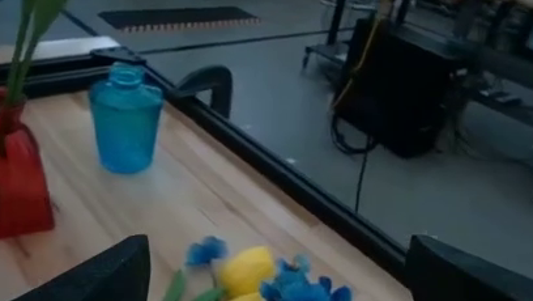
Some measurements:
Suppose you trimmed away the left half of the picture. Would most of the red vase at [8, 172] remain?
No
If this photo were mirrored left-to-right, would the blue vase at [126, 113] then appear to the left of the red vase at [8, 172]?
Yes
Zoomed in at the top of this image and scrolling down, which of the red vase at [8, 172] or the blue vase at [126, 113] comes into view first?
The blue vase
